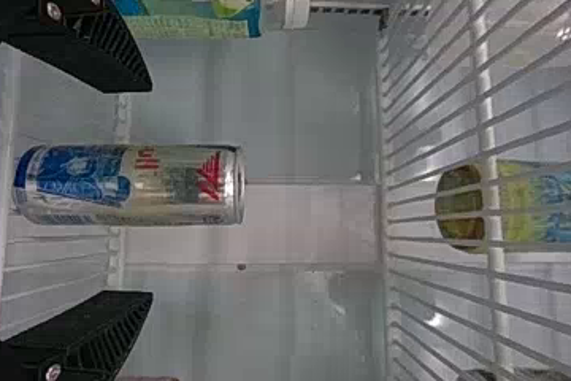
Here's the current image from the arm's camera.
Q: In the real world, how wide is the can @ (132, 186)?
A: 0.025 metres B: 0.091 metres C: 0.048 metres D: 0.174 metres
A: C: 0.048 metres
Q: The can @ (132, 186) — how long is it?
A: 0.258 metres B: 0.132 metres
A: B: 0.132 metres
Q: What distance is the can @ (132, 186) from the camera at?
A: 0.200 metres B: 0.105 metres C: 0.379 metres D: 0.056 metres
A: A: 0.200 metres
